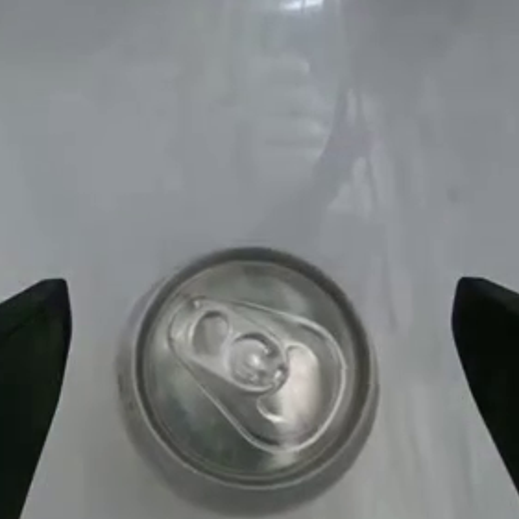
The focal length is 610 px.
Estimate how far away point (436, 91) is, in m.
0.32
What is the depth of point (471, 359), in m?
0.10
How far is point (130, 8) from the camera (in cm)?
34.3
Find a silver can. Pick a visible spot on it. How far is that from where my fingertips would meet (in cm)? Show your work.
Where the fingertips would meet: pixel (269, 317), depth ≈ 10.9 cm
Silver can: pixel (244, 364), depth ≈ 13.6 cm
Forward = object depth − fingertip depth = 13.6 − 10.9 = 2.7 cm
Right of the fingertips ≈ -0.3 cm
Down from the fingertips ≈ 1.5 cm
Distance = √(forward² + right² + down²) = √(2.7² + (-0.3)² + 1.5²) = 3.1 cm
